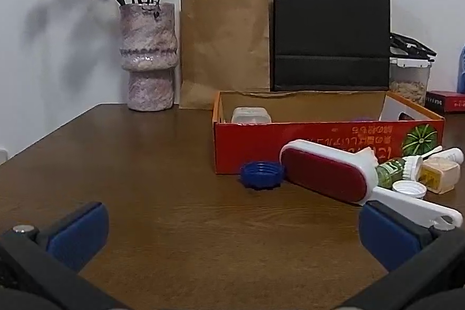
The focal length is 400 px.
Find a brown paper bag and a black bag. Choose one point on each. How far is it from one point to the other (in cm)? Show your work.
Brown paper bag: at (223, 28), depth ≈ 87.0 cm
Black bag: at (329, 32), depth ≈ 80.8 cm
Difference in the image plane ≈ 22.5 cm
Depth difference = 87.0 - 80.8 = 6.2 cm
Straight-line distance = √(difference in the image plane² + depth difference²) = √(22.5² + 6.2²) = 23.3 cm
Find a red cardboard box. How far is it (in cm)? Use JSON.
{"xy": [346, 133], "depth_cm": 50.2}
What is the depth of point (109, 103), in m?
0.942
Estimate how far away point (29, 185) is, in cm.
46.0
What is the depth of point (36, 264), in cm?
7.5
